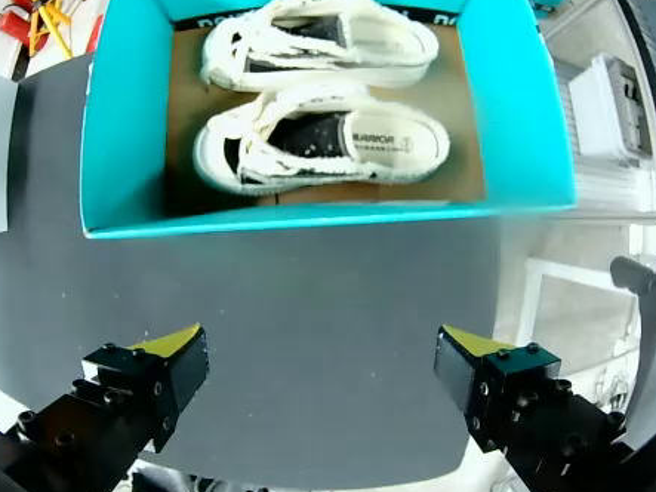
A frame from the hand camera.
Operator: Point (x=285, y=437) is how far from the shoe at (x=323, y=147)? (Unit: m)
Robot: Approximately 0.37 m.
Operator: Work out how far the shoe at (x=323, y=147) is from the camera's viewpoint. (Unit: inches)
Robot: Approximately 10 in.
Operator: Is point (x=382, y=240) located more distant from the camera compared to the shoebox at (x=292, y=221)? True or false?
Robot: True.
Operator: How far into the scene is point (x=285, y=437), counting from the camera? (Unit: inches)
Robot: Approximately 15 in.
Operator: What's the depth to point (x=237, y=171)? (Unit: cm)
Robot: Approximately 28 cm.
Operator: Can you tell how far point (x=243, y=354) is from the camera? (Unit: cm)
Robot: Approximately 36 cm.
